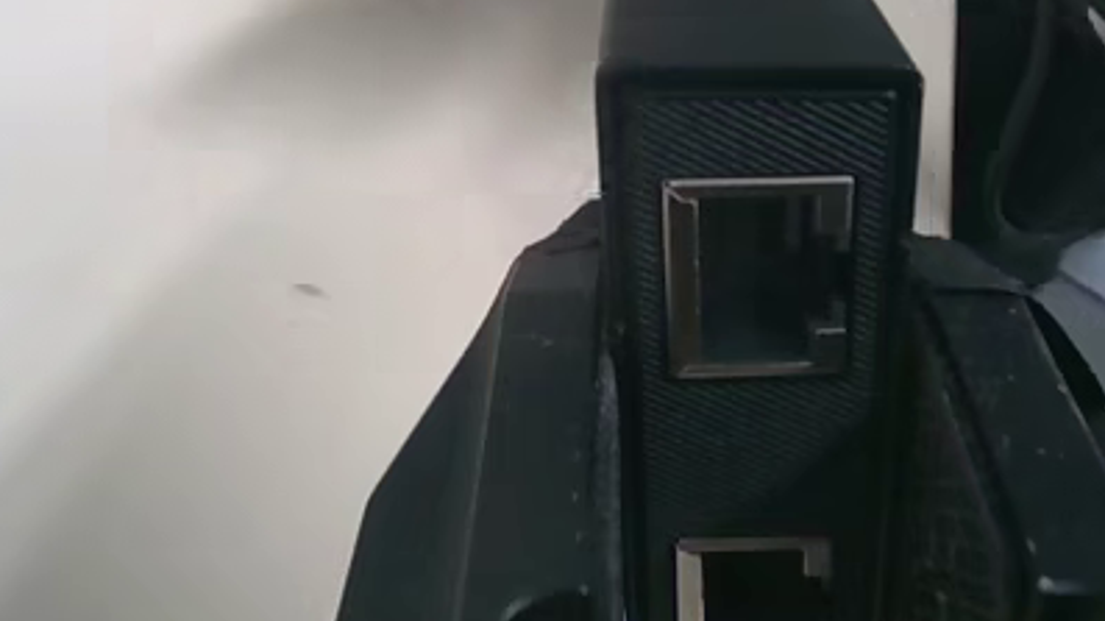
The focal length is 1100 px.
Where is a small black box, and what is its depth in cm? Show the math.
Pixel: (758, 82)
Opposite edges: (608, 324), (894, 324)
Size in pixels = 894 − 608 = 286 px
True size ≈ 2.0 cm
Depth = focal length × true size ÷ size in pixels = 1100 × 2.0 ÷ 286 = 7.7 cm
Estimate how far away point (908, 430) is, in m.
0.07
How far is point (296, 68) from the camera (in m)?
0.27
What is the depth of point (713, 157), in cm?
7.3
